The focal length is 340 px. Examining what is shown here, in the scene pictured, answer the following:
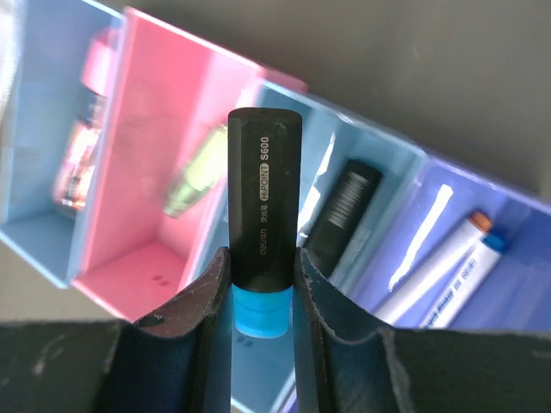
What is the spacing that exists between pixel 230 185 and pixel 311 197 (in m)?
0.11

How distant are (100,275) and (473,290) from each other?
232mm

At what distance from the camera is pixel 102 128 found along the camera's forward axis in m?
0.18

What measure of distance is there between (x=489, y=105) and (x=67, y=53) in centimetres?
25.1

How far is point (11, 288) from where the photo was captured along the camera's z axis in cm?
37.5

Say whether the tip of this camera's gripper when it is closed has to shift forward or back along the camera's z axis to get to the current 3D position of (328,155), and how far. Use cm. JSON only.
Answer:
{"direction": "forward", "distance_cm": 5.8}

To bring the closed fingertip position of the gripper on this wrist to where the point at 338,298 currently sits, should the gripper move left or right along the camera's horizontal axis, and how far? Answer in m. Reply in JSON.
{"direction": "right", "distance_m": 0.021}

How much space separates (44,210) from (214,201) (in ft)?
0.56

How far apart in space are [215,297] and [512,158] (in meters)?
0.17

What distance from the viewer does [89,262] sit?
0.22 meters

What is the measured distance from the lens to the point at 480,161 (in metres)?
0.18

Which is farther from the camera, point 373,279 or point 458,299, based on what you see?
point 373,279

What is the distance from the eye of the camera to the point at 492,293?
0.19m

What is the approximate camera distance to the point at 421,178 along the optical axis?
19.2 cm

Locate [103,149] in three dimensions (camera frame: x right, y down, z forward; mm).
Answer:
(-94, -33, 184)

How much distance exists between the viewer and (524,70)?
16.6cm

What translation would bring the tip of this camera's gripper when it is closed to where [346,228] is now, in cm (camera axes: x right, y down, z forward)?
(4.6, -0.9, 5.3)

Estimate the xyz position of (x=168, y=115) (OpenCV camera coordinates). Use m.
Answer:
(-0.068, -0.059, 0.213)

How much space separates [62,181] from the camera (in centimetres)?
23.3

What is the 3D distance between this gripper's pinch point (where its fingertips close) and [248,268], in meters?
0.02

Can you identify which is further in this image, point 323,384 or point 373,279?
point 373,279

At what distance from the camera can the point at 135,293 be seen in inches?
8.75

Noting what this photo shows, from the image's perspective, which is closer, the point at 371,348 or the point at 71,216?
the point at 371,348

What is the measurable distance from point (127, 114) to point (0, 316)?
1.223 feet

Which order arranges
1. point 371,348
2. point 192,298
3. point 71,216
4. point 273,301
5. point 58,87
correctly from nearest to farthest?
1. point 371,348
2. point 192,298
3. point 273,301
4. point 58,87
5. point 71,216

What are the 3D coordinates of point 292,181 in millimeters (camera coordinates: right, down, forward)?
(6, -10, 116)

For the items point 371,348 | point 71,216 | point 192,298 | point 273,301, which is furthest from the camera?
point 71,216
